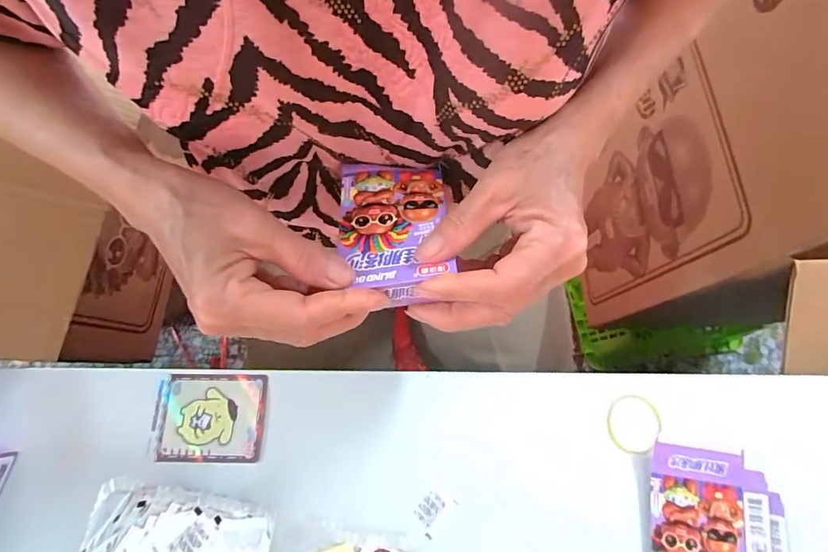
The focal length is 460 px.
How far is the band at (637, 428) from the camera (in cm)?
35.8
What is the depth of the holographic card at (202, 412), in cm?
35.7
